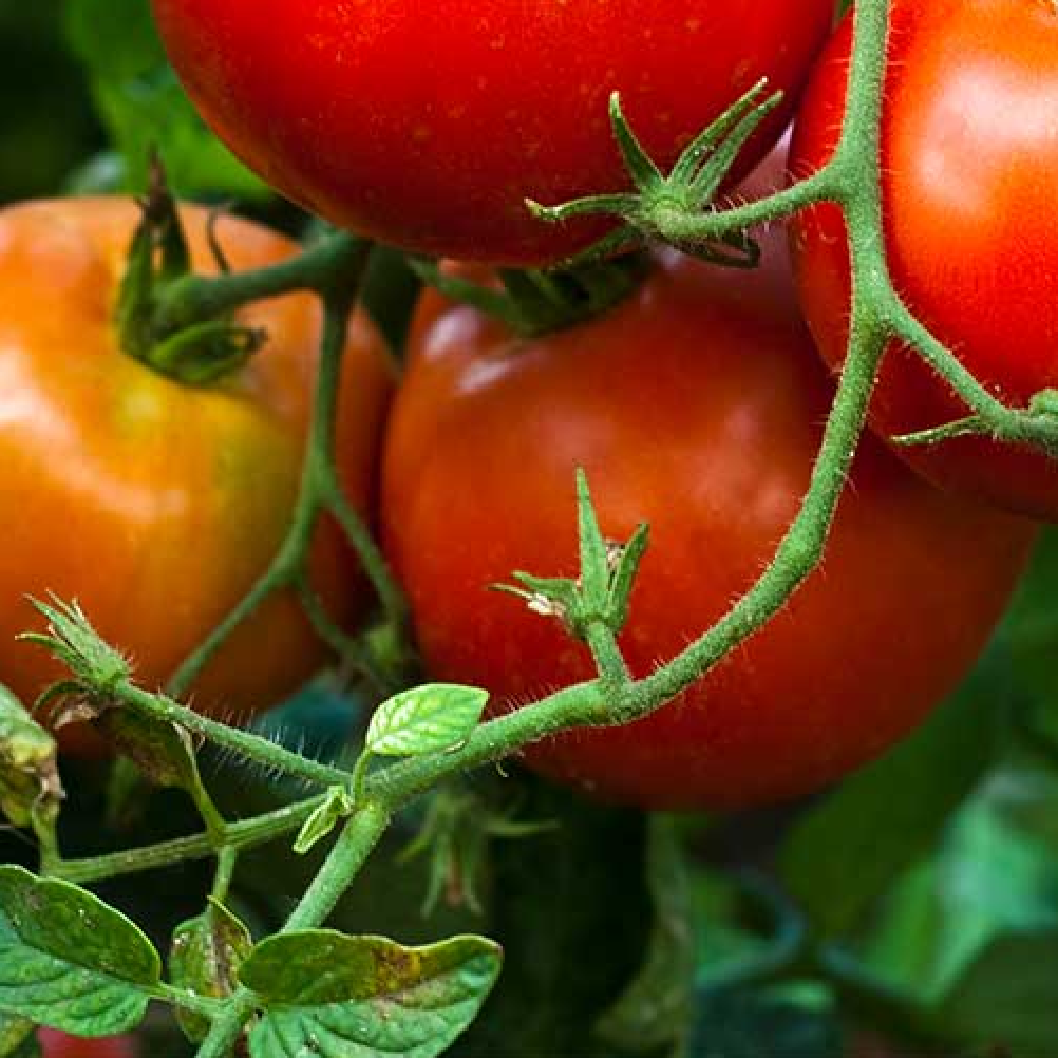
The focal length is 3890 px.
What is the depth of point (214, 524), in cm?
47.4
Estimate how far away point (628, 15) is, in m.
0.400
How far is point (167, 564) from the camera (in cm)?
47.0
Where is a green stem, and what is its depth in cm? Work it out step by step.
Position in the image: (184, 847)
Edge pixels: (45, 875), (311, 814)
Span in the image = sqrt((311 - 45)**2 + (875 - 814)**2) = 273 px
Physical span ~ 2.7 cm
Distance = focal length * physical span / span in the image = 3890 * 2.7 / 273 = 38.5 cm
